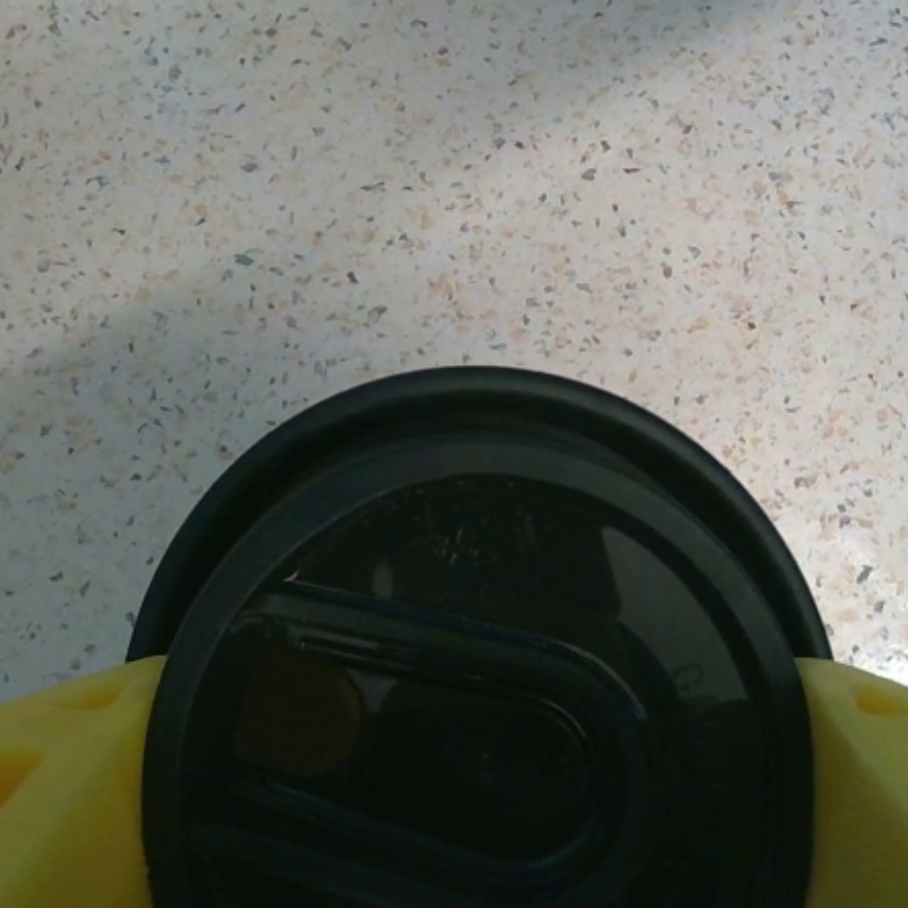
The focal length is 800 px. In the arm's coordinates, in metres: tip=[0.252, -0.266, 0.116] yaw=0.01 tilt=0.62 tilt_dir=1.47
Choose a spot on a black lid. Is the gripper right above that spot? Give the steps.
Black lid: at (479, 670)
Going straight down, the gripper lands at: (483, 707)
Offset right in the picture ≈ -0.001 m
Offset up in the picture ≈ 0.006 m
Picture right, in the arm's axes = (cos(yaw), sin(yaw)) = (cos(0.01), sin(0.01)) = (1.000, 0.010)
Picture up, in the arm's axes = (-sin(yaw), cos(yaw)) = (-0.010, 1.000)
Move = offset right * picture right + offset up * picture up = -0.001 * (1.000, 0.010) + 0.006 * (-0.010, 1.000) = (-0.001, 0.006) m
Target = tip + move = (0.252, -0.266) + (-0.001, 0.006) = (0.251, -0.260) m
Distance to move = sqrt((-0.001)^2 + 0.006^2) = 0.006 m
Lined up (within 0.02 m)? 0.006 < 0.02, so yes
